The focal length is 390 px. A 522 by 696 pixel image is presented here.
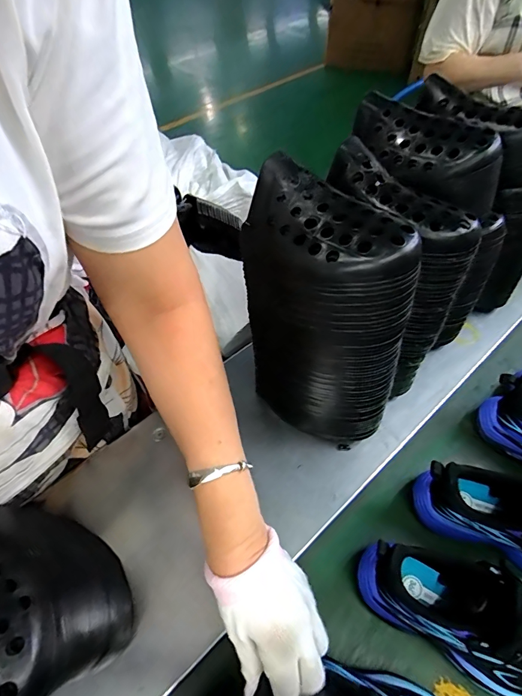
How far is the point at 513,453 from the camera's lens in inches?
18.82

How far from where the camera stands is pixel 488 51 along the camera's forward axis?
2.972ft

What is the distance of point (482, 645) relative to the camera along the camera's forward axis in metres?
0.322

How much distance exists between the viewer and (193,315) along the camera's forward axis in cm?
29.6

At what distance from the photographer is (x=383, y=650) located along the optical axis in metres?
0.388

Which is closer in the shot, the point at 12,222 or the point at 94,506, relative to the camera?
the point at 12,222

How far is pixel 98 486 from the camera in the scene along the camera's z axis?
488mm

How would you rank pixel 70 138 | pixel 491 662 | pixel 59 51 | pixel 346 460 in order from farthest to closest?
pixel 346 460 > pixel 491 662 > pixel 70 138 > pixel 59 51

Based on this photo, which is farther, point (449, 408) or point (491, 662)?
point (449, 408)

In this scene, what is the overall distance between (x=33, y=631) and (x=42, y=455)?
13.0cm

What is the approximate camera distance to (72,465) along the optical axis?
467 millimetres

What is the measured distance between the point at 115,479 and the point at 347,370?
1.104 feet

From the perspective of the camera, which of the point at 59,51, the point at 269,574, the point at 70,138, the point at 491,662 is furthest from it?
the point at 491,662

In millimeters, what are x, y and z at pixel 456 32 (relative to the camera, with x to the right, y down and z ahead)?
(405, -652, 818)

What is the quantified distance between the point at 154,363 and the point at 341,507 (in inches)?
10.59

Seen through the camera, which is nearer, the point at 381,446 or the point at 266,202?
the point at 266,202

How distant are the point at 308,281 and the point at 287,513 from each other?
0.257 m

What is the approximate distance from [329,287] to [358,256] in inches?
1.32

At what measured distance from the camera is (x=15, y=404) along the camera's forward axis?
0.900ft

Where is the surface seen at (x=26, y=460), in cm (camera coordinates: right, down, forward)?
(-18.7, 9.0, 31.1)

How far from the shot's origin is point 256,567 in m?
0.303

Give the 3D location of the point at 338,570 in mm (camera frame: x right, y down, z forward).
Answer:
(83, 237, 421)

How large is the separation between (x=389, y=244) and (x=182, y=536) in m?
0.536
